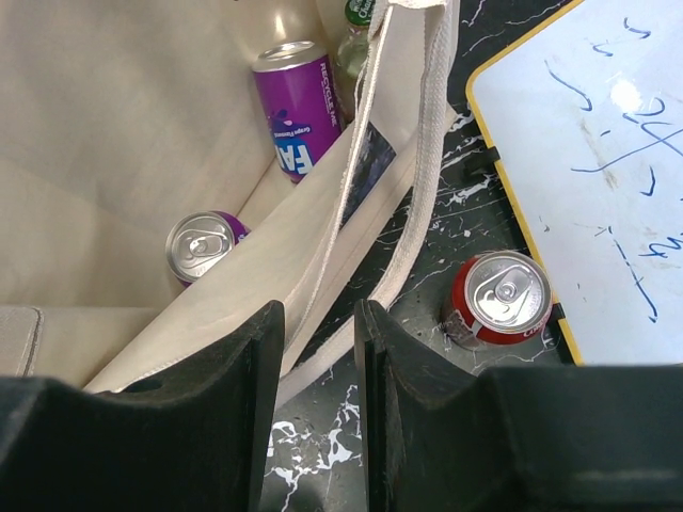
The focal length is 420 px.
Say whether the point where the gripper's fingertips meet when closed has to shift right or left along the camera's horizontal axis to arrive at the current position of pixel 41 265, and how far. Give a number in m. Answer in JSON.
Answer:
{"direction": "left", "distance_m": 0.178}

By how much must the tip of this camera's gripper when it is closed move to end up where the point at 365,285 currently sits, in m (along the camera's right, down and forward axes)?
(0.030, 0.007, 0.250)

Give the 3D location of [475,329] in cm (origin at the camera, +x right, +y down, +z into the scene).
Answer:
(8.7, 4.5, 27.5)

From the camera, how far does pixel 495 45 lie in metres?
0.441

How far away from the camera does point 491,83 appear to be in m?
0.387

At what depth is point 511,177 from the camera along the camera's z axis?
373 millimetres

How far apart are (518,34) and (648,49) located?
159mm

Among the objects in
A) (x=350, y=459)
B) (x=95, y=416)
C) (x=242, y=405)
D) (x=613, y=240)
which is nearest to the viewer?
(x=95, y=416)

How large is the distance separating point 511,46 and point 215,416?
416mm

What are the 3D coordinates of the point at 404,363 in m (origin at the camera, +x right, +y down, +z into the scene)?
(0.013, 0.022, 0.088)

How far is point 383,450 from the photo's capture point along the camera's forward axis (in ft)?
0.302

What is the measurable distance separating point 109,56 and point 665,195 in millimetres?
388

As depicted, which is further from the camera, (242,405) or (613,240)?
(613,240)

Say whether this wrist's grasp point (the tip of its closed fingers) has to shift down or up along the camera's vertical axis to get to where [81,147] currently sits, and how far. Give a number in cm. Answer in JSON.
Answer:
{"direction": "up", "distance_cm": 8.8}

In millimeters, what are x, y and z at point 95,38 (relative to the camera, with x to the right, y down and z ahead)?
(-145, -130, 244)

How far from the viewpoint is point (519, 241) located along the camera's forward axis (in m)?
0.388

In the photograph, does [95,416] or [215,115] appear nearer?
[95,416]

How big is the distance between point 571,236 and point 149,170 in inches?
13.32

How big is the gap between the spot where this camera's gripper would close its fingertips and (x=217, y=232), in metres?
0.184

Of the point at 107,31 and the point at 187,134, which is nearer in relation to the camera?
the point at 107,31

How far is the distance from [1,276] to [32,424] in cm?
26.4

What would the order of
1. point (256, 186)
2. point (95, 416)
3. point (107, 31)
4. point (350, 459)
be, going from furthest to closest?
point (256, 186)
point (350, 459)
point (107, 31)
point (95, 416)

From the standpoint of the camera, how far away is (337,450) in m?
0.367

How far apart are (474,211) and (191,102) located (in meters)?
0.267

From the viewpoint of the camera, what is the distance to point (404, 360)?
89 millimetres

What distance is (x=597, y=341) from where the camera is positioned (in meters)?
0.323

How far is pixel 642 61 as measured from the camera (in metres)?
0.312
